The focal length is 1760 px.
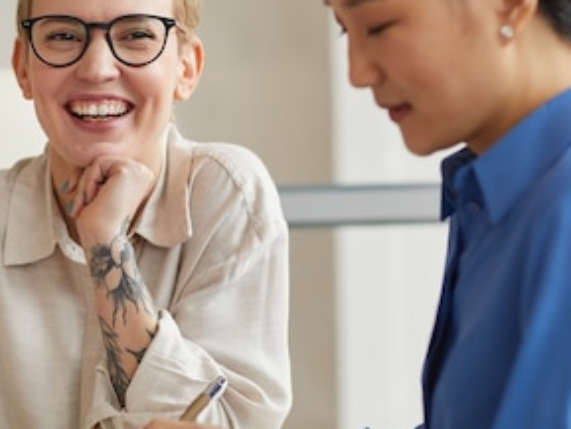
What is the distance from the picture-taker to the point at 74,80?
1863mm

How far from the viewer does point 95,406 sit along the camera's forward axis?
178 cm

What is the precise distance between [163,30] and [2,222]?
0.27 meters

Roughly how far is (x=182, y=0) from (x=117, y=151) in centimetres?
19

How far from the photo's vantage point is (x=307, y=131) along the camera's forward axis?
3494mm

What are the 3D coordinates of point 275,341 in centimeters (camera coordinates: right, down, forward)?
(-1, 13, 186)

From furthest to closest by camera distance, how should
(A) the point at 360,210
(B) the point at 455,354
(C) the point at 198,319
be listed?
(A) the point at 360,210, (C) the point at 198,319, (B) the point at 455,354

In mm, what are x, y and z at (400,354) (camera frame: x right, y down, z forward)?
(229, 281, 3561)

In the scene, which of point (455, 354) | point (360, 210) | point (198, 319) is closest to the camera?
point (455, 354)

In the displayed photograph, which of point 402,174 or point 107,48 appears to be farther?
point 402,174

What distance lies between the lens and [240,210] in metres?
1.89

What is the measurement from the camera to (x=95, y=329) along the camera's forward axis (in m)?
1.85

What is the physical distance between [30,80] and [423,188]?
1.51 meters

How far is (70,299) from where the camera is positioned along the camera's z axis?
74.1 inches

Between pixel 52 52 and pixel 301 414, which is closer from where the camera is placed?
pixel 52 52

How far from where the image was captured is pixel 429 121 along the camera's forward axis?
1327 mm

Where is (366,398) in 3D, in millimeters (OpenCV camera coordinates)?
(162, 368, 3552)

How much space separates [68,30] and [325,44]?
65.8 inches

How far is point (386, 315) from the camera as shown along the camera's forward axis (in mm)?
3546

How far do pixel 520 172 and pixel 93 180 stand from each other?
67cm

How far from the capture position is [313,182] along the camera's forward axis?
3458mm

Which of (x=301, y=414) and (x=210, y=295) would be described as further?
(x=301, y=414)

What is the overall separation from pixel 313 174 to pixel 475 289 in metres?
2.15
